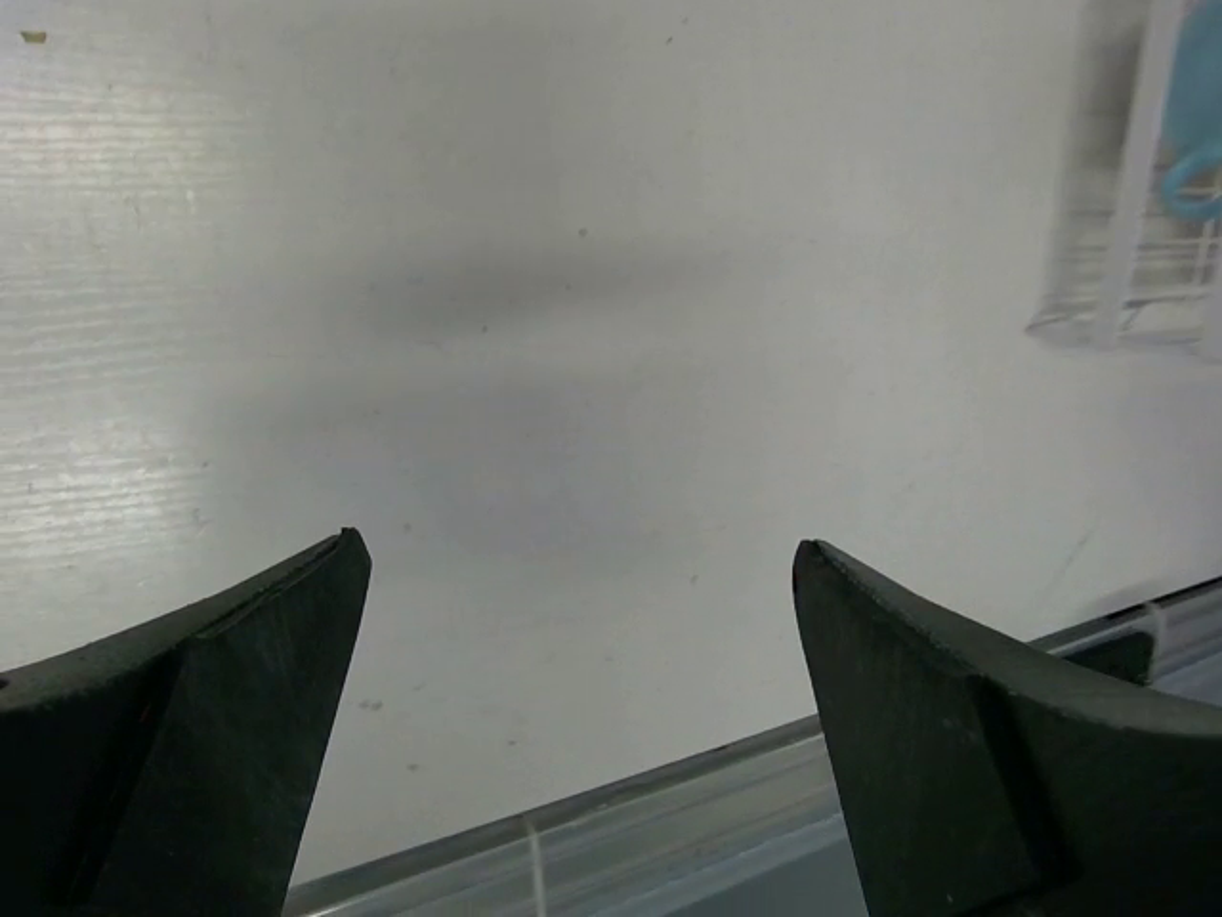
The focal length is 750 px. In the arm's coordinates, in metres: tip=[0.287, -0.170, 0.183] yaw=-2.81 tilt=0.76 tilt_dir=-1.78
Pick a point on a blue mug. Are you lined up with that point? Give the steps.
Blue mug: at (1190, 85)
Going straight down, the gripper lands at: (409, 408)
Error right in the picture: about 0.370 m
Error up in the picture: about 0.144 m
Picture right, in the arm's axes = (cos(yaw), sin(yaw)) = (cos(-2.81), sin(-2.81)) = (-0.946, -0.326)
Picture up, in the arm's axes = (-sin(yaw), cos(yaw)) = (0.326, -0.946)
Move = error right * picture right + error up * picture up = 0.370 * (-0.946, -0.326) + 0.144 * (0.326, -0.946) = (-0.303, -0.257) m
Goal = tip + move = (0.287, -0.170) + (-0.303, -0.257) = (-0.016, -0.427) m
Length of the move = sqrt((-0.303)^2 + (-0.257)^2) = 0.397 m
Lined up (within 0.02 m)? 0.397 >= 0.02, so no
